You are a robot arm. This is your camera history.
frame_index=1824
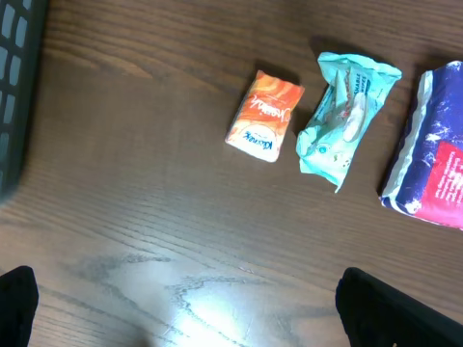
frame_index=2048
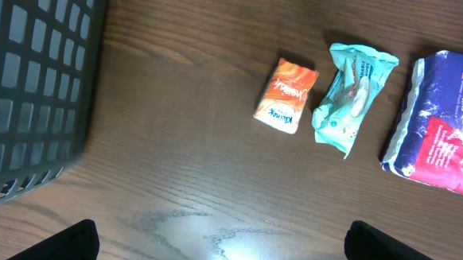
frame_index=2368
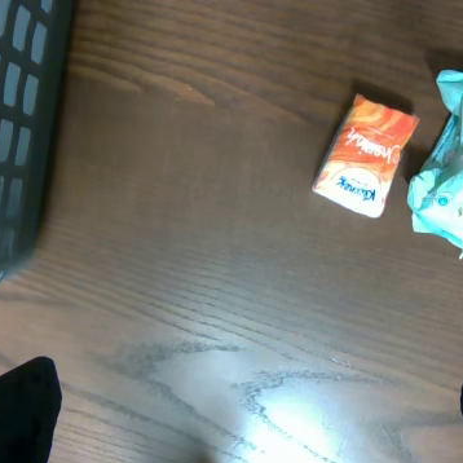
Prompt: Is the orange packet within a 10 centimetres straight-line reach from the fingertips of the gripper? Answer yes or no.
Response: no

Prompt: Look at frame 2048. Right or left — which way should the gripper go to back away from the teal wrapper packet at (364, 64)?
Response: left

